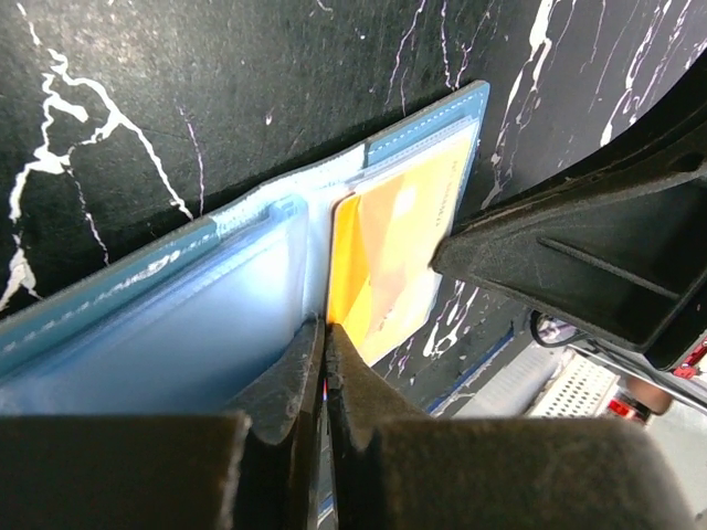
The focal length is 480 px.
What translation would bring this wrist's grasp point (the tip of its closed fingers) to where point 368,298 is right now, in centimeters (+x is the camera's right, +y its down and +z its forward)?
(1.4, -0.9, 0.2)

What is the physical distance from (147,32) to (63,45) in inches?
0.48

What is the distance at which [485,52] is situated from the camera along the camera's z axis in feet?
0.470

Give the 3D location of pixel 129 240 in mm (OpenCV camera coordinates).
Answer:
(-41, -5, 85)

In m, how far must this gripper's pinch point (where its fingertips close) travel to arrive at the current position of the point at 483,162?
0.089

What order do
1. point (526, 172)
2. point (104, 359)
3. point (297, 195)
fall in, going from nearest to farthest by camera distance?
point (104, 359)
point (297, 195)
point (526, 172)

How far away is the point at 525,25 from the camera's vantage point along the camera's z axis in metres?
0.153

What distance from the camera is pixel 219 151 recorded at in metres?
0.090

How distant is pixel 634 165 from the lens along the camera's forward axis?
0.520 feet

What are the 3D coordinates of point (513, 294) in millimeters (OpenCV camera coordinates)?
(58, 11, 176)

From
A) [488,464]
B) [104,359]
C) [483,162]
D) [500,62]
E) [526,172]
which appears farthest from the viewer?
[526,172]

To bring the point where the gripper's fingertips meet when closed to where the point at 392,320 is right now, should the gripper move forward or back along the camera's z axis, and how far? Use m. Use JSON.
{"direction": "forward", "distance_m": 0.027}

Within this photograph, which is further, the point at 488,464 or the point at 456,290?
the point at 456,290

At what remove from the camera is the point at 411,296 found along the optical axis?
17.6 centimetres

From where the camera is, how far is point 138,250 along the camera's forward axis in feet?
0.284

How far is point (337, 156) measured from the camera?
113mm

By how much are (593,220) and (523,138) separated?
5.3 centimetres

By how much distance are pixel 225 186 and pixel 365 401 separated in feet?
0.164

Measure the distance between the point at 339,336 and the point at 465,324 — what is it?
0.172 m

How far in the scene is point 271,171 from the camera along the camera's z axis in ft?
0.339

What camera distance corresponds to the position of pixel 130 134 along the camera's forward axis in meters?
0.075

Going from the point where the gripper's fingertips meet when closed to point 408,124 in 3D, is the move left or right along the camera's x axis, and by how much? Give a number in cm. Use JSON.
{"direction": "right", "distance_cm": 2.4}

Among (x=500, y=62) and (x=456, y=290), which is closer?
(x=500, y=62)

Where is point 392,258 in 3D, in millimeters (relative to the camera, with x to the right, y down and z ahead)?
(12, -2, 150)

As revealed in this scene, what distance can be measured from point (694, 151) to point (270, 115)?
0.130 meters

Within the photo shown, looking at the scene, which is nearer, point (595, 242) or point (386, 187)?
point (386, 187)
